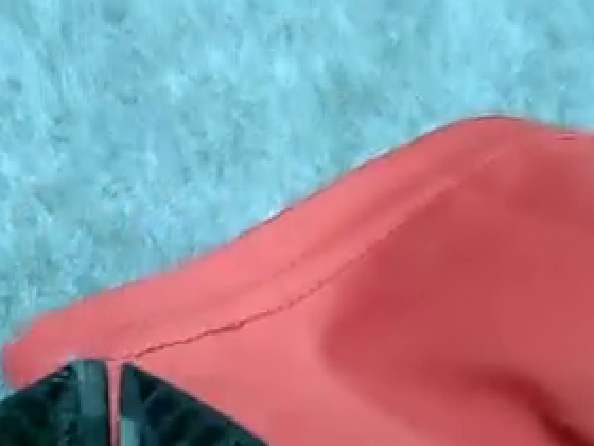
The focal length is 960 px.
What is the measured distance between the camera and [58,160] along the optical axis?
18.7 cm

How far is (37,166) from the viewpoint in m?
0.18

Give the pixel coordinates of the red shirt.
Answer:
(508, 349)

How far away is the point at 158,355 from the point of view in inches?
6.57

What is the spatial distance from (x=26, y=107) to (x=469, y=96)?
0.312 feet

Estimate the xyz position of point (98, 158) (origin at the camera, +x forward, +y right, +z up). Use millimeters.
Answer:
(189, -39, 13)

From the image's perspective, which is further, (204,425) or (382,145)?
(382,145)

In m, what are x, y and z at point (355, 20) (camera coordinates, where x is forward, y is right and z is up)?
(0.213, 0.012, 0.044)

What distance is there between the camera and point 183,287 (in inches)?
6.79

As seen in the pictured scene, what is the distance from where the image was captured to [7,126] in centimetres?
18.5

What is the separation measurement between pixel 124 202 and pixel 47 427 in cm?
7.9

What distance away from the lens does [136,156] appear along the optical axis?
0.19 m

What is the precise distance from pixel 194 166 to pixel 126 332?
0.04 metres

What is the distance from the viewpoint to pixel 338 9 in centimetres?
21.2

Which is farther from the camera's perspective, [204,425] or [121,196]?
[121,196]

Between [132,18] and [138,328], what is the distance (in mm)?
68

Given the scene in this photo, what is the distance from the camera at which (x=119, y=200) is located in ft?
0.62
